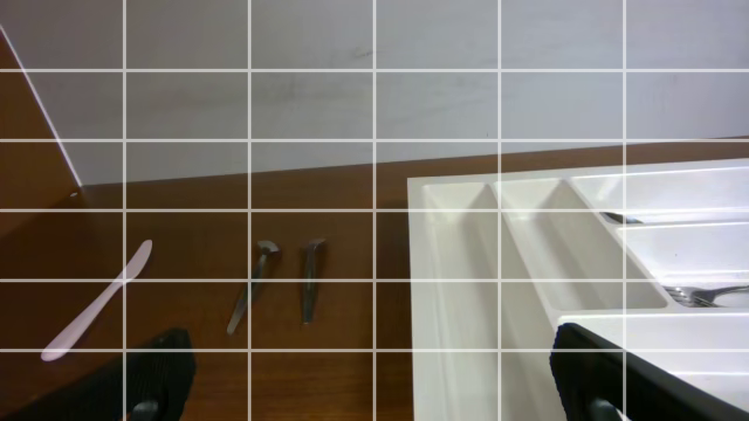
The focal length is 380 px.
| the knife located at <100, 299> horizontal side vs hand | Left |
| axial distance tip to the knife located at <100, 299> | 23cm |
